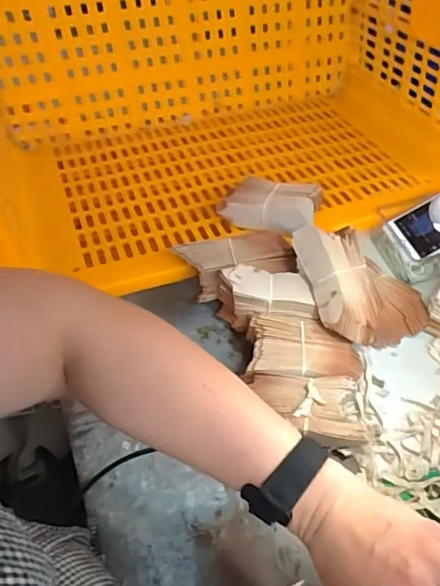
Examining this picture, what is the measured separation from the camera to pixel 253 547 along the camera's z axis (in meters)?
0.445

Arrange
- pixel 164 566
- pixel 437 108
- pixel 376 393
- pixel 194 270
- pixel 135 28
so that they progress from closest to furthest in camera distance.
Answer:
1. pixel 164 566
2. pixel 376 393
3. pixel 194 270
4. pixel 437 108
5. pixel 135 28

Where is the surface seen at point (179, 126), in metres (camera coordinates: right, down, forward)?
(-0.059, -0.267, 0.907)

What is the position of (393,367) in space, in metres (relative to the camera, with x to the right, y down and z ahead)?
(0.197, 0.086, 0.556)

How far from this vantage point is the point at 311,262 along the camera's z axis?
53.2cm

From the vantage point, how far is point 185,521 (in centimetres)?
46.4

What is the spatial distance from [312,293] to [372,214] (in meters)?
0.188

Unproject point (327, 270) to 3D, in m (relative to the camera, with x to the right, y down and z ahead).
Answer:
(0.111, -0.021, 0.520)

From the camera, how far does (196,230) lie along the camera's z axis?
2.248ft

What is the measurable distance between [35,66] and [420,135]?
22.20 inches

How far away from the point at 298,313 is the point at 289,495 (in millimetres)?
272

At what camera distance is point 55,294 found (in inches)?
12.83

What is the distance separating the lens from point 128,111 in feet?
2.881

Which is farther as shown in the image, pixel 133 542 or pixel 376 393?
pixel 376 393

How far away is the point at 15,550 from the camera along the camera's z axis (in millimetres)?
221

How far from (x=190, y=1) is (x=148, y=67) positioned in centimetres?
11.0

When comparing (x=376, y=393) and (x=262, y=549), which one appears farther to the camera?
(x=376, y=393)

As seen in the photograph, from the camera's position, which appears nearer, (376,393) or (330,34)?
(376,393)

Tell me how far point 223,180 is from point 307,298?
11.27 inches

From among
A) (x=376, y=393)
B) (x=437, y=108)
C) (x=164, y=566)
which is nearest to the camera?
(x=164, y=566)

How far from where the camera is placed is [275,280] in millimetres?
559

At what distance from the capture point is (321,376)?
0.500 metres

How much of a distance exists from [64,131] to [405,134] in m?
0.536
